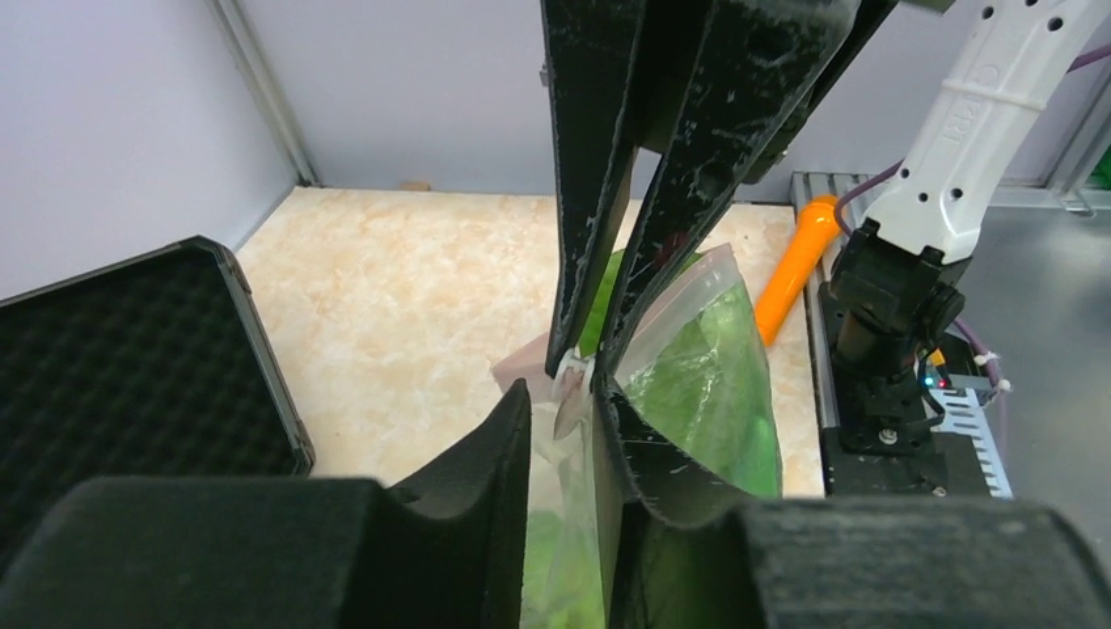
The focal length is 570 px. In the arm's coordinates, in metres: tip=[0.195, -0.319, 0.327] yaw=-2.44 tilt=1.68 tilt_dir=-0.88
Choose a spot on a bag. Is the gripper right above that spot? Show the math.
Bag: at (692, 370)
Where the gripper would land: below the picture
Error right in the picture: about 0.039 m
Error up in the picture: about 0.032 m
Picture right, in the arm's axes = (cos(yaw), sin(yaw)) = (cos(-2.44), sin(-2.44)) = (-0.764, -0.645)
Picture up, in the arm's axes = (-sin(yaw), cos(yaw)) = (0.645, -0.764)
Move = error right * picture right + error up * picture up = 0.039 * (-0.764, -0.645) + 0.032 * (0.645, -0.764) = (-0.009, -0.050) m
Goal = tip + move = (0.195, -0.319) + (-0.009, -0.050) = (0.186, -0.369) m
Distance to move = sqrt((-0.009)^2 + (-0.050)^2) = 0.051 m
Lined up (within 0.02 m)? 0.051 >= 0.02, so no
